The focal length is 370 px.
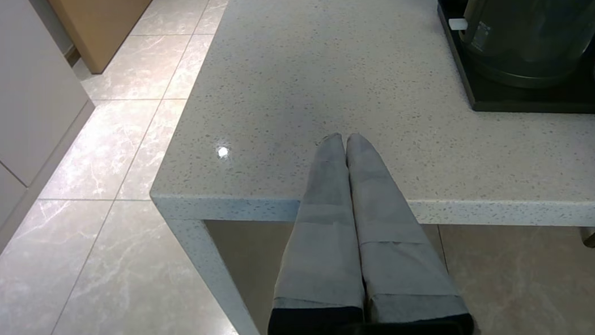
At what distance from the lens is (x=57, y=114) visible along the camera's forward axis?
65.67 inches

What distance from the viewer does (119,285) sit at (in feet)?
4.291

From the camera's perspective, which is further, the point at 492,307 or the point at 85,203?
the point at 85,203

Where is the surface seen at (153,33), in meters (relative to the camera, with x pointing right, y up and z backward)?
(-0.927, 0.863, -2.403)

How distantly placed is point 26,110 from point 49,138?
0.161 m

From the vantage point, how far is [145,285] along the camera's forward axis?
51.04 inches

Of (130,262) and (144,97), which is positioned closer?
(130,262)

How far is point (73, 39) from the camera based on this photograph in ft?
6.374

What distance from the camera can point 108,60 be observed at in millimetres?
2167

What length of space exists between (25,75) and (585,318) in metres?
2.154

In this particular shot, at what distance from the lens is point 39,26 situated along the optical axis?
1.531 m

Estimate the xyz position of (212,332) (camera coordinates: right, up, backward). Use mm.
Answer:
(-267, -518, -1166)

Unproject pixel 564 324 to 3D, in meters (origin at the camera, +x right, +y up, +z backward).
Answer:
(0.797, -0.469, -1.057)

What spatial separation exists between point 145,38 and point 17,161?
1.199 m

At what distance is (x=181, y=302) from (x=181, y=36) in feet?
5.671

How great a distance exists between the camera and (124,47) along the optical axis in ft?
7.617

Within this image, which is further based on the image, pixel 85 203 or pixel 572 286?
pixel 85 203

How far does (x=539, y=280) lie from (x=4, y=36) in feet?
6.737

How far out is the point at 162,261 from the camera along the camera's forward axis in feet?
4.434

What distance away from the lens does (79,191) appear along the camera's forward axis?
5.272 feet

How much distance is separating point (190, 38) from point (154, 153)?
96.2 cm
